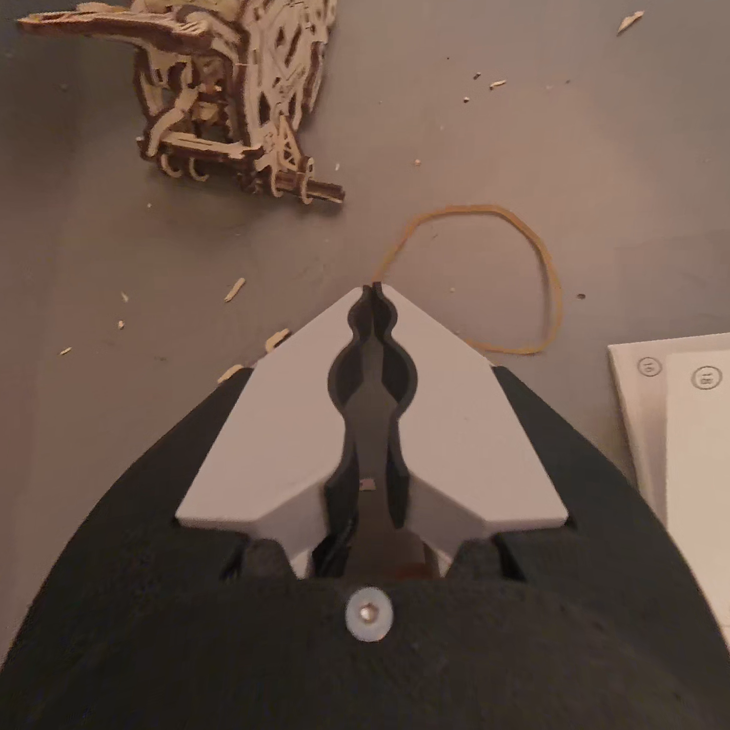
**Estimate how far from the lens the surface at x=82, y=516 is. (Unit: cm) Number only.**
16.7

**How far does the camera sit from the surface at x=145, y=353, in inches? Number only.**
6.7

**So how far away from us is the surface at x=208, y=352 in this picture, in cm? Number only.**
16.5

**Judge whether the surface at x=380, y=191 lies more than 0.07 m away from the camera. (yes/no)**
yes

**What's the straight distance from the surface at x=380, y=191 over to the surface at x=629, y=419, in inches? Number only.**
4.7

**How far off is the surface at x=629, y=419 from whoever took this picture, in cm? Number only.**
13.0

